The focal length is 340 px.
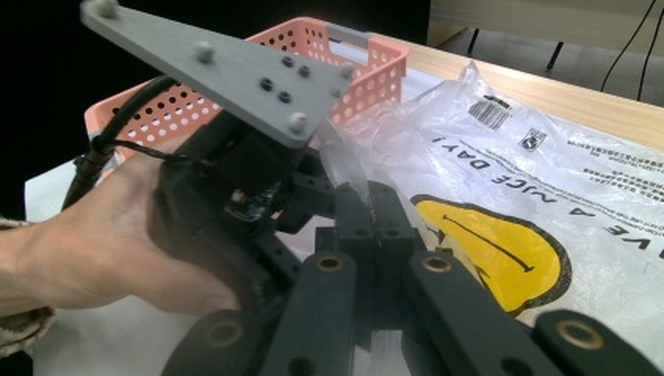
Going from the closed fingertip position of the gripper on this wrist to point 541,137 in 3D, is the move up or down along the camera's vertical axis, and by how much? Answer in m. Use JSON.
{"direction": "up", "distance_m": 0.054}

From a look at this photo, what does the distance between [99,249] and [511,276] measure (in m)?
0.232

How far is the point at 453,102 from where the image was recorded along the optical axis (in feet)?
1.139

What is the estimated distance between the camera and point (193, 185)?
0.133m

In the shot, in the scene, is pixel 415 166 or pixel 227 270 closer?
pixel 227 270

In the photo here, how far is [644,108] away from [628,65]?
1465 millimetres

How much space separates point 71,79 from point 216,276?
2.568ft

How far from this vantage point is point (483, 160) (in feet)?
0.994

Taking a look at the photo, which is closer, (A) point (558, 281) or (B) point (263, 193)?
(B) point (263, 193)

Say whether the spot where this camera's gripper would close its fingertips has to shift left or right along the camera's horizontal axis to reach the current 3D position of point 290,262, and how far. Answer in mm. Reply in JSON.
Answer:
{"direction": "left", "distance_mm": 26}

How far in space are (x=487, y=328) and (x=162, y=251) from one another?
0.129m

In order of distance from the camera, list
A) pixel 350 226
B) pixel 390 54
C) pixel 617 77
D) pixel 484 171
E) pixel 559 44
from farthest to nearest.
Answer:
pixel 559 44 → pixel 617 77 → pixel 390 54 → pixel 484 171 → pixel 350 226

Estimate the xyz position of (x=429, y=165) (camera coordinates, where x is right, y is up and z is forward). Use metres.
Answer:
(0.092, 0.022, 0.315)

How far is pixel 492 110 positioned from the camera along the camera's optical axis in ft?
1.063

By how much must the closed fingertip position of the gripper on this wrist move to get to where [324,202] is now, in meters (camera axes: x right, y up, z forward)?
(-0.012, 0.001, 0.066)

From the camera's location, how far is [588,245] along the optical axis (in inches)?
8.50

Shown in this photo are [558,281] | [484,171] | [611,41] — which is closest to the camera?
[558,281]

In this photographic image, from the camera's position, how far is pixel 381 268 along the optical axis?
0.262 ft

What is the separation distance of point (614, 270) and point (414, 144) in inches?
7.23

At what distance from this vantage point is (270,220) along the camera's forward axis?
0.492ft

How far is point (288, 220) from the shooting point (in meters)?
0.185

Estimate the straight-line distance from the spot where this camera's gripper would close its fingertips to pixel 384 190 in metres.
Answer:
0.012

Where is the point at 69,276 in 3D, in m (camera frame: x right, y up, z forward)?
(-0.114, -0.038, 0.147)

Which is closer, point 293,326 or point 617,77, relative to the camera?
point 293,326

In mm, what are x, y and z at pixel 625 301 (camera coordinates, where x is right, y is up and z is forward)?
(163, -62, 186)

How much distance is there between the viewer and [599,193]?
0.825ft

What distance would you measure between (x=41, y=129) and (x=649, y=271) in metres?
0.947
